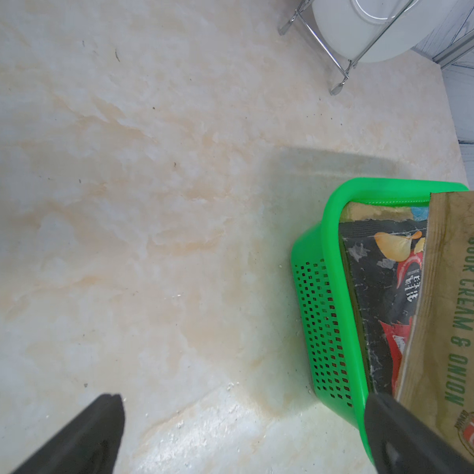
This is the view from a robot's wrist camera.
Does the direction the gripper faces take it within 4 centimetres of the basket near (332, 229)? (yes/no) no
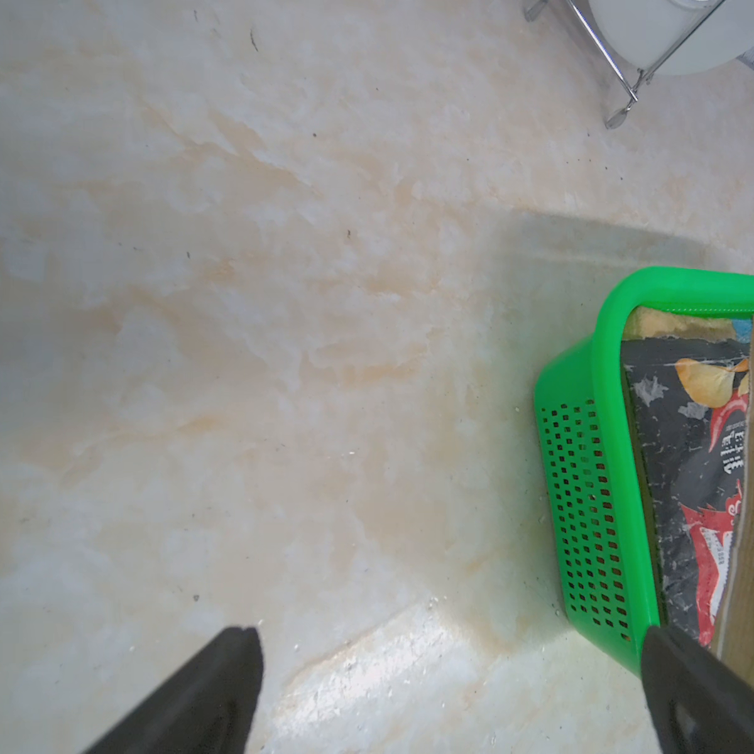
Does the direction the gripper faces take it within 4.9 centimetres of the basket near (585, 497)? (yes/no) no
